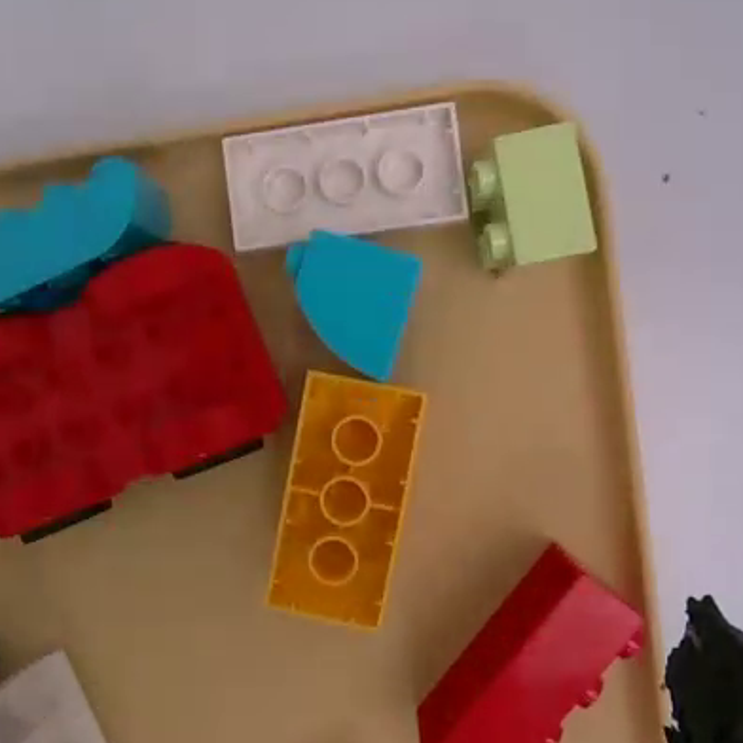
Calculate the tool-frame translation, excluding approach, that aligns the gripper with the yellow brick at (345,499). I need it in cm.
right: 1.1, down: 4.2
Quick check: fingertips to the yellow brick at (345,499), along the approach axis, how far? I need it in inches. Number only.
3.8
